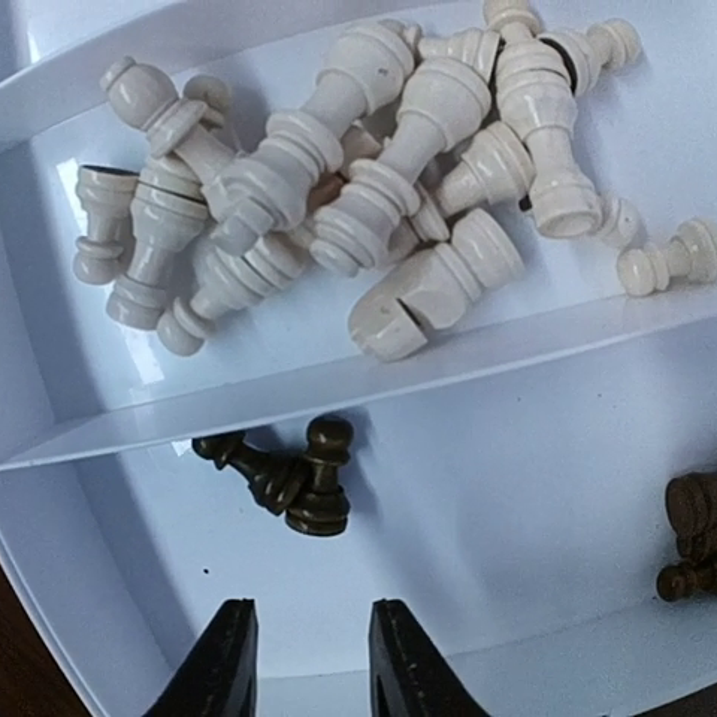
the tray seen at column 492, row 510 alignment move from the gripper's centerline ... right: 4.7 cm / up: 0.1 cm
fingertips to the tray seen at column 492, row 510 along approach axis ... 3.3 cm
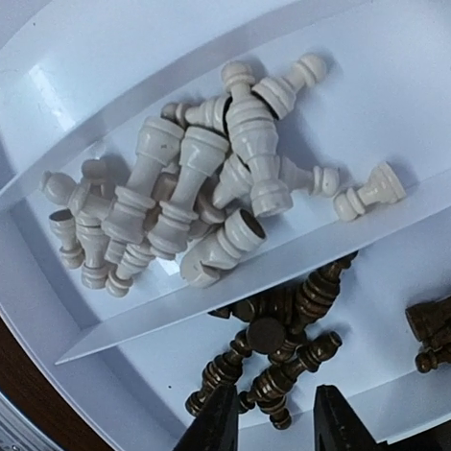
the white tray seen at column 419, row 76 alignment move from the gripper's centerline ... right: 5.8 cm / up: 9.8 cm
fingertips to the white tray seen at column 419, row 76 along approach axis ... 6.5 cm
